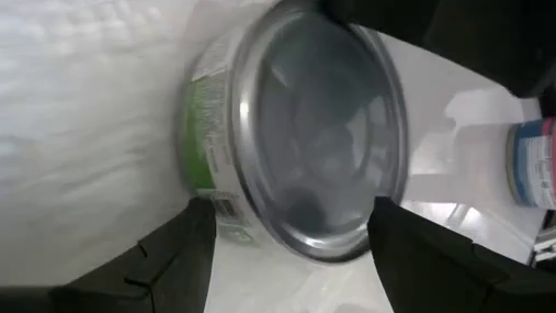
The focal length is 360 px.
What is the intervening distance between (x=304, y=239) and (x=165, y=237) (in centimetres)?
4.6

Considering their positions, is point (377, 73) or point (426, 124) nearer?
point (377, 73)

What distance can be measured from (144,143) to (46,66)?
0.107 feet

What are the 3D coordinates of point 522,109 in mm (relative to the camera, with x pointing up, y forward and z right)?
(47, 368, 245)

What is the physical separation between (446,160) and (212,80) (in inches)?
7.79

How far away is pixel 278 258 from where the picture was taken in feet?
0.46

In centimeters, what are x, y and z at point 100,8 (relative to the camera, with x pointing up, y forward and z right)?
(4.3, 9.8, -5.1)

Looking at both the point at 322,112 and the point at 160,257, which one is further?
the point at 322,112

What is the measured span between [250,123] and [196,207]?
2.8cm

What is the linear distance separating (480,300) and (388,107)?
0.294ft

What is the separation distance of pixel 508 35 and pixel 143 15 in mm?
121

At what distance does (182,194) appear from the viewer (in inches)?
4.47

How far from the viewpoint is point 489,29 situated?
12.7cm

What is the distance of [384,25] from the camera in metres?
0.13

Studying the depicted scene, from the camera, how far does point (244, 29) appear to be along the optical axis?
105mm

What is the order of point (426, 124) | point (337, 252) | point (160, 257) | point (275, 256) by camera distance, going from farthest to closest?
point (426, 124) → point (275, 256) → point (337, 252) → point (160, 257)

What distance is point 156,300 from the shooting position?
0.196 feet

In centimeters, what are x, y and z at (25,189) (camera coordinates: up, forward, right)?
(-0.8, 8.4, -6.3)

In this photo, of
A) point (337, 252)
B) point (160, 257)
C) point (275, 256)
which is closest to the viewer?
point (160, 257)

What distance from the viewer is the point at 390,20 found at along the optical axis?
12.9 cm

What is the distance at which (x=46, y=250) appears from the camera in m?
0.09

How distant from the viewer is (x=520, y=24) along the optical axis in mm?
121

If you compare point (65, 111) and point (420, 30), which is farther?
point (420, 30)
